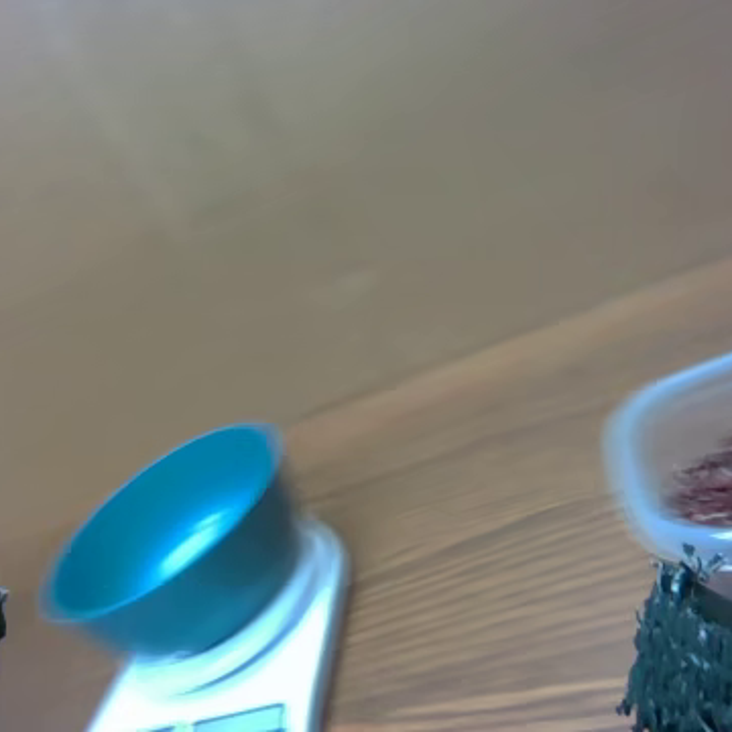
- Is the blue bowl more than 5.8 centimetres in width? Answer yes or no.
- yes
- Estimate the distance from the camera to the blue bowl. (in cm) Round it. Spell it out.
- forty-eight centimetres
